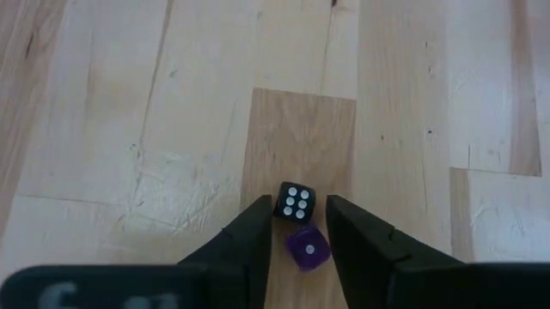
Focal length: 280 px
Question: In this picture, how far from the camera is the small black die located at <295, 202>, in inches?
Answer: 4.0

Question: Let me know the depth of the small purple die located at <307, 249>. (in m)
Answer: 0.099

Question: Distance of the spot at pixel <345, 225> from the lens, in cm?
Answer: 8.5

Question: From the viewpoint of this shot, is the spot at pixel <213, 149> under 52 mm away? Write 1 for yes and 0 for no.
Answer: 0

